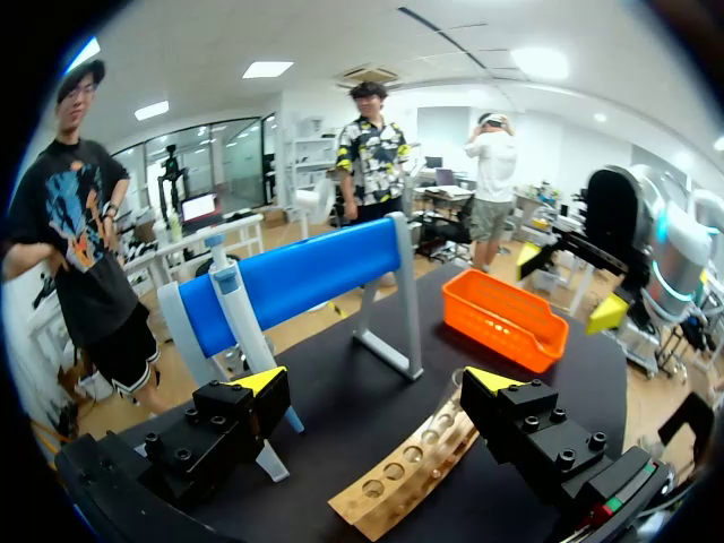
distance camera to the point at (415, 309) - 36 centimetres
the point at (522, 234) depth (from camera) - 322 centimetres
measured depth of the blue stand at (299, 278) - 23 centimetres
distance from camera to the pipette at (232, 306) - 16 centimetres
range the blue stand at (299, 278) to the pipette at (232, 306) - 8 centimetres
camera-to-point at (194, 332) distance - 16 centimetres
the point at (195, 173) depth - 377 centimetres
